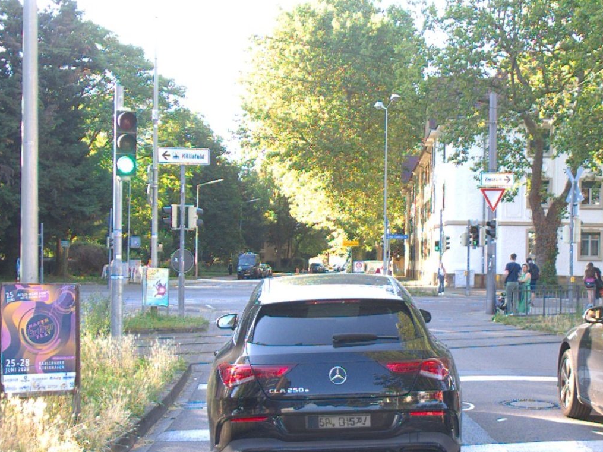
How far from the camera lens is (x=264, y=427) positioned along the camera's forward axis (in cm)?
587

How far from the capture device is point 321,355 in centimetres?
599

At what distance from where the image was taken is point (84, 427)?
754 cm

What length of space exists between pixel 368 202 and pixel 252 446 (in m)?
61.2

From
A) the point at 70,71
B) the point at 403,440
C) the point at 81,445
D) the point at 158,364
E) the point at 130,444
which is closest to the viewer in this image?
the point at 403,440

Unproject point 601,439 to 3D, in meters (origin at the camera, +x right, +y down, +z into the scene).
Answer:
(2.57, 1.74, 8.07)

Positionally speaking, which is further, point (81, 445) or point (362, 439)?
point (81, 445)

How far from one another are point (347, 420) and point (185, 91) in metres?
63.2

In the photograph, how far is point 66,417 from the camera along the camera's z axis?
790 cm

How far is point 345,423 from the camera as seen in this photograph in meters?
5.82

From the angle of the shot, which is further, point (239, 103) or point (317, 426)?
point (239, 103)

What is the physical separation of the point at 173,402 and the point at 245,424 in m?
5.18

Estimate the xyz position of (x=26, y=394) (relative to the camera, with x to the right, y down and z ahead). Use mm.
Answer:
(-2230, 1306, 7851)

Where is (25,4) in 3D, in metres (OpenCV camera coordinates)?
(-2.26, -1.74, 8.07)

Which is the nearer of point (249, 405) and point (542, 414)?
point (249, 405)

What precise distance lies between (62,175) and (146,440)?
5056 centimetres

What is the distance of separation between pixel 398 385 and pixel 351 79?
189 feet

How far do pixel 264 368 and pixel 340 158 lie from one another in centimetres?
5705

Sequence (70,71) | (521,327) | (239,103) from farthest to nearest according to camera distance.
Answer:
(239,103) → (70,71) → (521,327)

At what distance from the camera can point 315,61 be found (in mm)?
62159

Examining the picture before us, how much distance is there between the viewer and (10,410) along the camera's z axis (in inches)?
314

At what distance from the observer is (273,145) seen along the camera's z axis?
6615cm

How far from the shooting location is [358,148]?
61.5m
